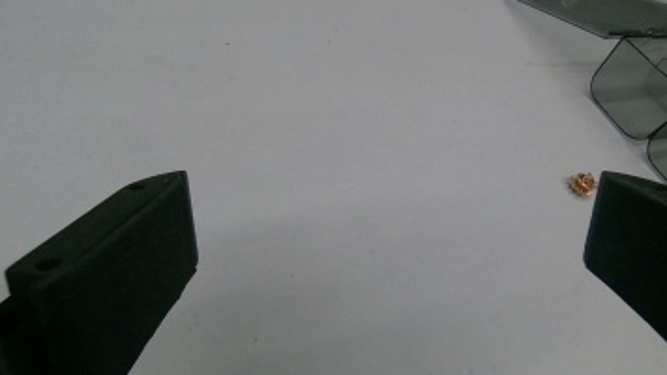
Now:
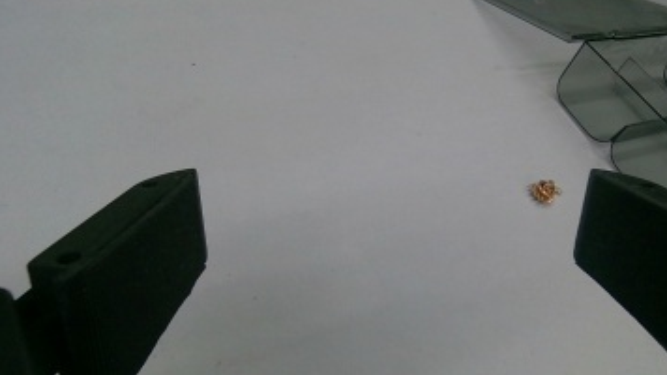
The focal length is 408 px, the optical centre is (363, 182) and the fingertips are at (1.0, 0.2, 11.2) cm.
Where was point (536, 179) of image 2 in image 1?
[573, 172]
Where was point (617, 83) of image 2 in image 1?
[650, 84]
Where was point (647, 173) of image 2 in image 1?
out of view
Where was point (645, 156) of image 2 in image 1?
out of view
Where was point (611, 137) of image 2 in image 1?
[648, 135]
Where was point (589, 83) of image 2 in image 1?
[622, 83]
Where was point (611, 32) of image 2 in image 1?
[648, 30]
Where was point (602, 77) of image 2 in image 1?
[635, 78]
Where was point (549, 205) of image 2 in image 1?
[588, 197]
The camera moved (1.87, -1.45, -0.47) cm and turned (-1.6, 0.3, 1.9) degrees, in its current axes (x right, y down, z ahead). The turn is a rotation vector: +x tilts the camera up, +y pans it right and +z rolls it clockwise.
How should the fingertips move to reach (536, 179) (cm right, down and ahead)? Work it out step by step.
In image 1: (573, 172)
Lens distortion: small
Corrected for the turn = (573, 172) rotated by (1.6, -0.3, -1.9) degrees = (570, 154)
Disparity in x = 570 - 536 = 34 px
Pixels from centre = 570 - 363 = 207 px
Depth = (focal length × move right - pixels from centre × move ahead) / disparity = (408 × 1.87 - 207 × (-0.47)) / 34 = (762.96 - (-97.29)) / 34 = 860.25 / 34 = 25.3 cm
Right of the camera = (x - centre x) × depth / focal length = (536 - 363) × 25.3 / 408 = 10.7 cm
Down from the camera = (y - centre y) × depth / focal length = (179 - 182) × 25.3 / 408 = -0.2 cm
Offset = (right, down, depth) - fingertips = (10.7, -0.2, 25.3) - (1.0, 0.2, 11.2) = (9.7, -0.4, 14.1) cm
Between the fingers? no
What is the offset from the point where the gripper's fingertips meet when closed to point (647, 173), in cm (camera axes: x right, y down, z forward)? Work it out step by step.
In image 1: out of view, so can't triangulate
Depth ≈ 25.6 cm
Right of the camera ≈ 18.0 cm
Down from the camera ≈ -0.6 cm
Offset = (right, down, depth) - fingertips = (18.0, -0.6, 25.6) - (1.0, 0.2, 11.2) = (17.0, -0.8, 14.4) cm
Between the fingers? no
